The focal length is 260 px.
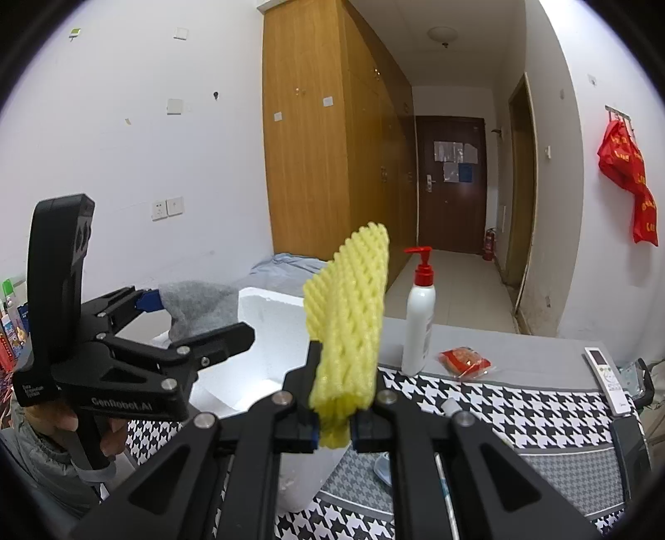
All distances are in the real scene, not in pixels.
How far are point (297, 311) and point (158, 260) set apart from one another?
107.3cm

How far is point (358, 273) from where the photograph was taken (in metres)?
0.12

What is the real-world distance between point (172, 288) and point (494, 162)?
392.0 centimetres

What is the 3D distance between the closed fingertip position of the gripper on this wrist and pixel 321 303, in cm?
2.9

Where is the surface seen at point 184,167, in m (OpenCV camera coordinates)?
(-0.743, -0.579, 1.023)

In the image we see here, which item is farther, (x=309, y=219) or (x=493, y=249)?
(x=493, y=249)

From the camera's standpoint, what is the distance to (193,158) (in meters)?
1.05

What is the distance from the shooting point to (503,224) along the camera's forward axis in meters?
2.60

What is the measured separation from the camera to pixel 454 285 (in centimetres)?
244.6

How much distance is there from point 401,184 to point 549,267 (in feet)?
5.84

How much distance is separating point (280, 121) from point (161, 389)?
5.569 feet

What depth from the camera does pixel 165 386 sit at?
84 millimetres

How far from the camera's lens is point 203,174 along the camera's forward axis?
113.2 centimetres

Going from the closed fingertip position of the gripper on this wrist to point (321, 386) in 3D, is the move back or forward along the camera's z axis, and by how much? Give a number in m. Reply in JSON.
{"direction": "back", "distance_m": 0.053}

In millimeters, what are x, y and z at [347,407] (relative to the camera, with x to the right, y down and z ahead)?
(5, 40, 74)

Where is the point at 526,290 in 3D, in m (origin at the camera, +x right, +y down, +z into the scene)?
(1.533, 0.062, 1.591)

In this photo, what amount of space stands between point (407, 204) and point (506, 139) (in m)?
1.53

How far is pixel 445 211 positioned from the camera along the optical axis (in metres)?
3.39

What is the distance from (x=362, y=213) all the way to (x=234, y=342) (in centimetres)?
155.1

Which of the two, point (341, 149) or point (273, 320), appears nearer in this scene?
point (273, 320)

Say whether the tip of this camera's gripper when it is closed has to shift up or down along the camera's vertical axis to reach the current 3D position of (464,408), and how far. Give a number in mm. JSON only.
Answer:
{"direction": "down", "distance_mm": 143}

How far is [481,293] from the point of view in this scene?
2238mm

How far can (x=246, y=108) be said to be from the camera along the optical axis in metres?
1.26

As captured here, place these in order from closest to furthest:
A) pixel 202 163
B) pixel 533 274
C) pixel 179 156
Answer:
pixel 179 156 → pixel 202 163 → pixel 533 274

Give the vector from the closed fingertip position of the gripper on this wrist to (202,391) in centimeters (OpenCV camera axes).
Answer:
(-9.7, 4.3, 2.8)

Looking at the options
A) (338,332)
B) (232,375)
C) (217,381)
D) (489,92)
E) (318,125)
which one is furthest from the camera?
(489,92)
